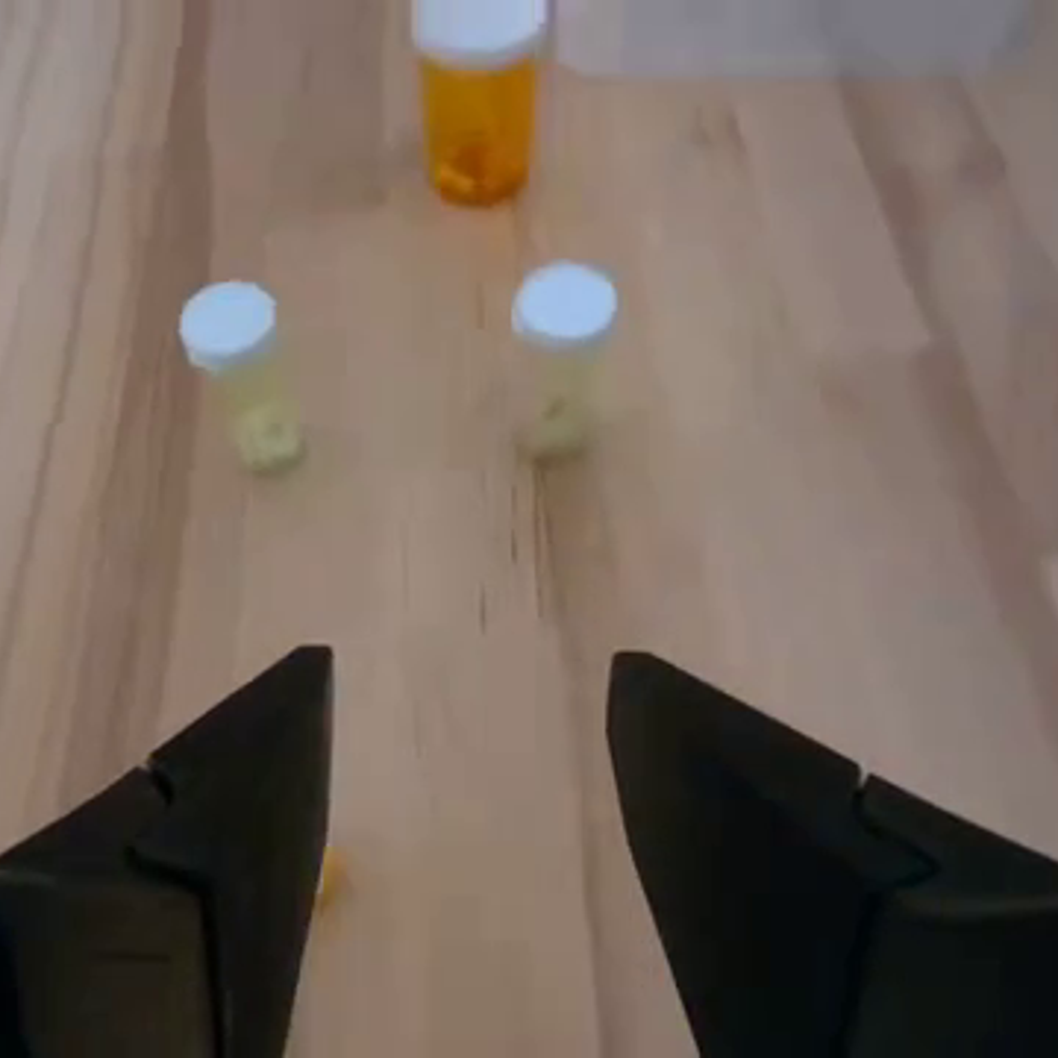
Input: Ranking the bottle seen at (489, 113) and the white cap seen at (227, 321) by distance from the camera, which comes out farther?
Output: the bottle
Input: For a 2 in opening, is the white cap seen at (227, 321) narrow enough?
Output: yes
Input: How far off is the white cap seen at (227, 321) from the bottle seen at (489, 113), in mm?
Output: about 132 mm
